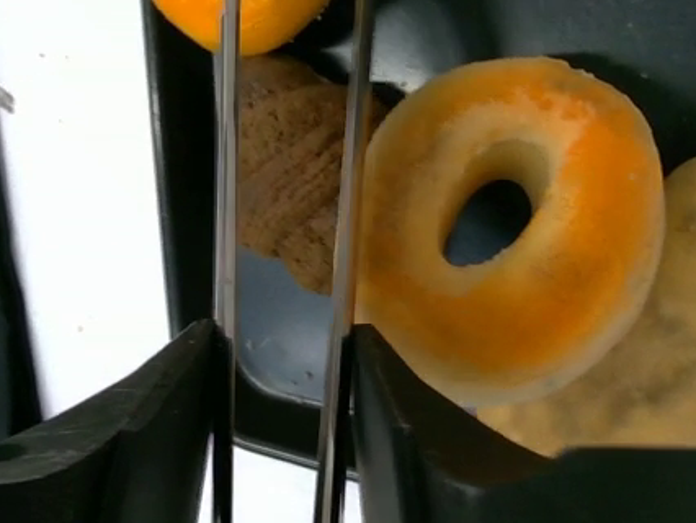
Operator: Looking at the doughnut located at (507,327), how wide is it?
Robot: approx. 7.4 cm
